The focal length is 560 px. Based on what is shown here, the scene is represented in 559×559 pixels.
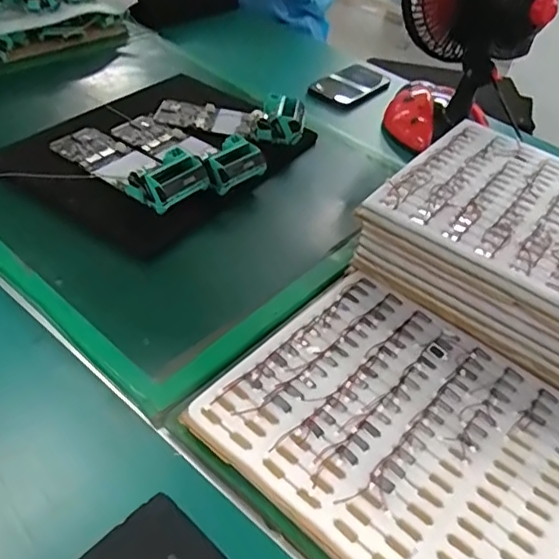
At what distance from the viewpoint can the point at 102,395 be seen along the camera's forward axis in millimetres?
757

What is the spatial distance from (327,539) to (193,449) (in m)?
0.118

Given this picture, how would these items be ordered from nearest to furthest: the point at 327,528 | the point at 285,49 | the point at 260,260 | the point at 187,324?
the point at 327,528 → the point at 187,324 → the point at 260,260 → the point at 285,49

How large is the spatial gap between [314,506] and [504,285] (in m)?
0.237

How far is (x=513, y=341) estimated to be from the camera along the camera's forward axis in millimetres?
499

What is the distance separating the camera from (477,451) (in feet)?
1.396

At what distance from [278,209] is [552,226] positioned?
0.311 m

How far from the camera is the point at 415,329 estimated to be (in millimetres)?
512

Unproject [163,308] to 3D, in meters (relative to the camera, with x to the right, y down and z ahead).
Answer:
(-0.116, 0.030, 0.566)

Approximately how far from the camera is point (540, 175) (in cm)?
56.6

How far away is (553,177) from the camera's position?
1.860 ft

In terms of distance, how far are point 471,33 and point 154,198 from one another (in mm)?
448

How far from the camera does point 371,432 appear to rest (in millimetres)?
426

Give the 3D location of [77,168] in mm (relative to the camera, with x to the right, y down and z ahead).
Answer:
(-214, -118, 599)

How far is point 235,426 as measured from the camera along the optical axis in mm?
414

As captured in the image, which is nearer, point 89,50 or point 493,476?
point 493,476

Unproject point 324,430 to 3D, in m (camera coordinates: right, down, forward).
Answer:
(0.033, 0.112, 0.420)

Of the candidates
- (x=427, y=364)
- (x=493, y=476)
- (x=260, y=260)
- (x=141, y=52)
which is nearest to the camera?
(x=493, y=476)

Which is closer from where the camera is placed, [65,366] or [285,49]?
[65,366]

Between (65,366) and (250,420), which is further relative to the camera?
(65,366)

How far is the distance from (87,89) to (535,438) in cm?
69.7

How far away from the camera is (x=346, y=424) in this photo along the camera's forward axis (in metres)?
0.427

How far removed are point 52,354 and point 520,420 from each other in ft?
1.757
